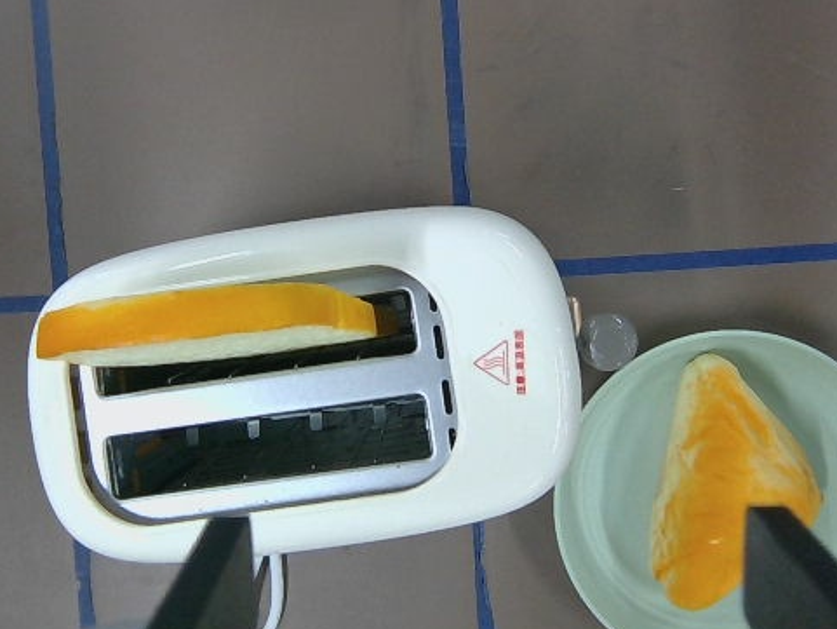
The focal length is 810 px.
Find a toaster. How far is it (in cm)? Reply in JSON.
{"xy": [432, 426], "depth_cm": 32.0}
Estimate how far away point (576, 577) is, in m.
0.459
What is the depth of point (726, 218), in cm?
47.3
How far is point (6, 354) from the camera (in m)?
0.493
